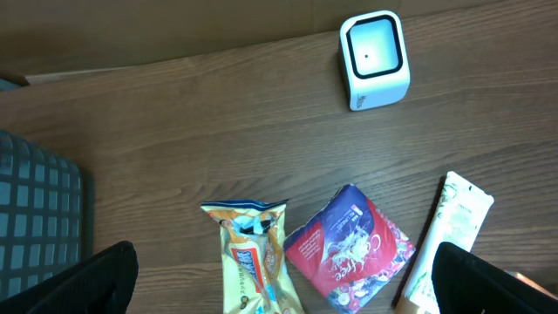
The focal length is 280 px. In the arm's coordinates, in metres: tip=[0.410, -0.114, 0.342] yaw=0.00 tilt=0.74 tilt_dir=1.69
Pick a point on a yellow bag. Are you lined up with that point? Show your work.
Yellow bag: at (258, 289)
Where the gripper would land if it went straight down: (301, 244)
Error right in the picture ≈ -0.062 m
Error up in the picture ≈ -0.061 m
Picture right, in the arm's axes = (cos(yaw), sin(yaw)) = (cos(0.00), sin(0.00)) = (1.000, 0.000)
Picture up, in the arm's axes = (-sin(yaw), cos(yaw)) = (0.000, 1.000)
Move = error right · picture right + error up · picture up = -0.062 · (1.000, 0.000) + (-0.061) · (0.000, 1.000) = (-0.062, -0.061) m
Target = tip + move = (0.410, -0.114) + (-0.062, -0.061) = (0.348, -0.175) m
Length of the move = √((-0.062)² + (-0.061)²) = 0.087 m
Lined up (within 0.02 m)? 0.087 ≥ 0.02, so no
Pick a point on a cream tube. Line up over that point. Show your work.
Cream tube: at (464, 203)
Where the gripper would land if it went straight down: (301, 244)
Error right in the picture ≈ 0.225 m
Error up in the picture ≈ 0.056 m
Picture right, in the arm's axes = (cos(yaw), sin(yaw)) = (cos(0.00), sin(0.00)) = (1.000, 0.000)
Picture up, in the arm's axes = (-sin(yaw), cos(yaw)) = (0.000, 1.000)
Move = error right · picture right + error up · picture up = 0.225 · (1.000, 0.000) + 0.056 · (0.000, 1.000) = (0.225, 0.056) m
Target = tip + move = (0.410, -0.114) + (0.225, 0.056) = (0.635, -0.058) m
Length of the move = √(0.225² + 0.056²) = 0.232 m
Lined up before the move (within 0.02 m)? 0.232 ≥ 0.02, so no
